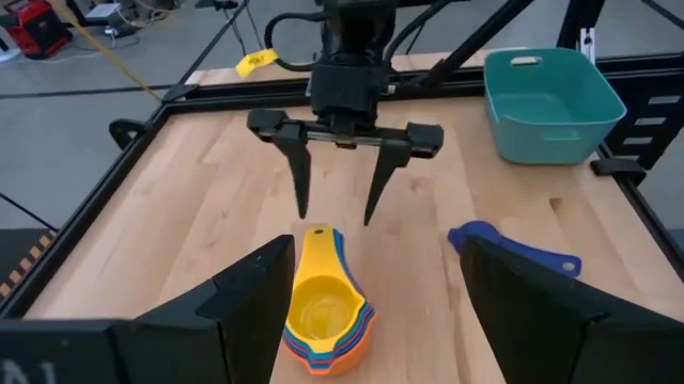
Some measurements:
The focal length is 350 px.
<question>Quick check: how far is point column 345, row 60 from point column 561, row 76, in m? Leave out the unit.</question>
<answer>0.424</answer>
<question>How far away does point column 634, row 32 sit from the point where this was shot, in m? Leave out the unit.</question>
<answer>2.161</answer>
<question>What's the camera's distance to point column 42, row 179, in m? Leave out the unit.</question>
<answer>1.984</answer>
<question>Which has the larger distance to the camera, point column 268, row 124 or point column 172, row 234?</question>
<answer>point column 172, row 234</answer>
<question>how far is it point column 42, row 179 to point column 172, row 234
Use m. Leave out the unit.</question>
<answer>2.152</answer>
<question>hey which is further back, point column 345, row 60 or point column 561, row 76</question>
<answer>point column 561, row 76</answer>
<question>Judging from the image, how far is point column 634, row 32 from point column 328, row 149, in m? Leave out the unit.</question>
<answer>2.632</answer>
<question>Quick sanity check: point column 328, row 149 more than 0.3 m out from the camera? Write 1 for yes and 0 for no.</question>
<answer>1</answer>
